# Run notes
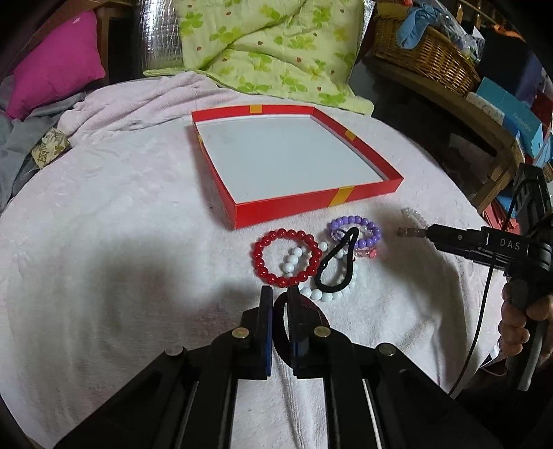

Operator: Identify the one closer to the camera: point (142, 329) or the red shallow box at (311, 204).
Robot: point (142, 329)
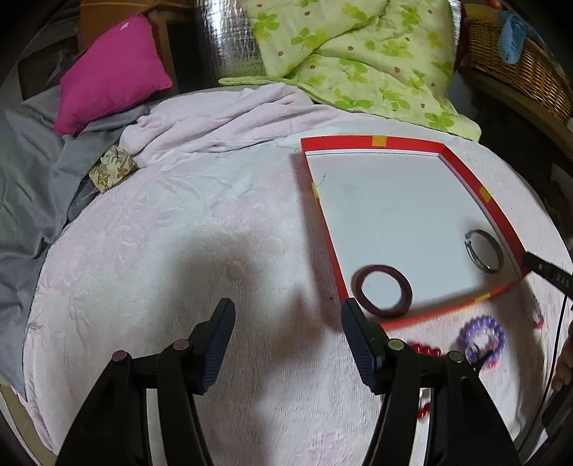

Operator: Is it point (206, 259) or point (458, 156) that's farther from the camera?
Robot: point (458, 156)
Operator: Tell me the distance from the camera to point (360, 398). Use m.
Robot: 0.127 meters
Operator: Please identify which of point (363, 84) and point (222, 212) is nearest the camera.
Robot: point (222, 212)
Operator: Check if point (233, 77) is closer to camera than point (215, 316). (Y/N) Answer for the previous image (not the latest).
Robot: N
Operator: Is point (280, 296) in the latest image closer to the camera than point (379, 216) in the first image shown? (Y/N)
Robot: Y
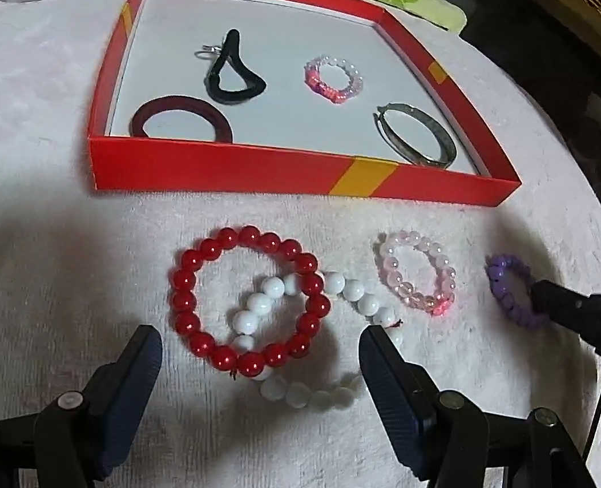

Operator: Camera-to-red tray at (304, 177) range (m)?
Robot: 0.161 meters
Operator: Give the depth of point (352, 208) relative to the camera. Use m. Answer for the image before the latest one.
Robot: 0.231 meters
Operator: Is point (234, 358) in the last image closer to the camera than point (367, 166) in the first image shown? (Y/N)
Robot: Y
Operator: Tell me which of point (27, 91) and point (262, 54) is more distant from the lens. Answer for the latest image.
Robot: point (262, 54)
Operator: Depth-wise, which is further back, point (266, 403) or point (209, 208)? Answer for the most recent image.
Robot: point (209, 208)
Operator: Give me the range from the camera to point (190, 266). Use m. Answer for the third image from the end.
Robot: 0.172 meters
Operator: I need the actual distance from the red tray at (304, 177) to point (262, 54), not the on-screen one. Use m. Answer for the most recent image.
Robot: 0.130 meters
